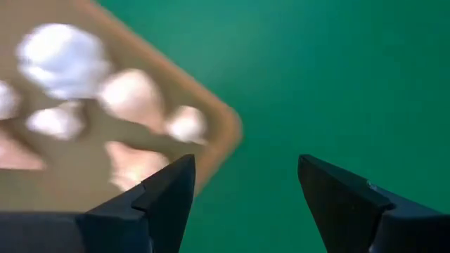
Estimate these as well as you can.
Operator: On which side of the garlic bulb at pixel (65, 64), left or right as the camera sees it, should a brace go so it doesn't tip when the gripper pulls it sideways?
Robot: Right.
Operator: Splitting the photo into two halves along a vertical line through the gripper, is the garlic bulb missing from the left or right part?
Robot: Right.
